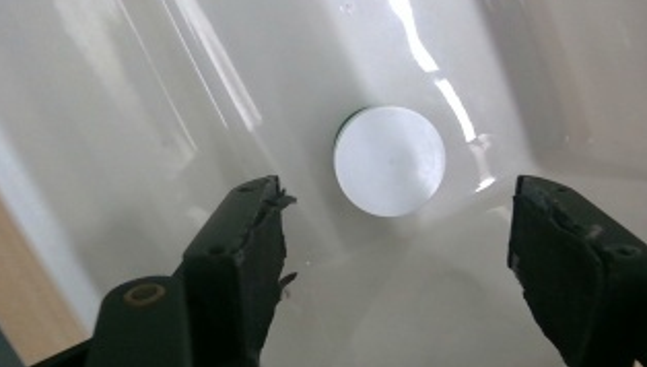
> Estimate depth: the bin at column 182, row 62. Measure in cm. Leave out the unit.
20.6
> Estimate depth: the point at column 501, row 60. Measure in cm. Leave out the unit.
20.2
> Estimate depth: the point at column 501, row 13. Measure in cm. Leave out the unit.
19.8
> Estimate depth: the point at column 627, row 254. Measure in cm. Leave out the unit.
6.6
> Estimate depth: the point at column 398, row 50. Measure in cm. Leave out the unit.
20.3
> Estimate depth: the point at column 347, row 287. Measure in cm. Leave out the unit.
21.1
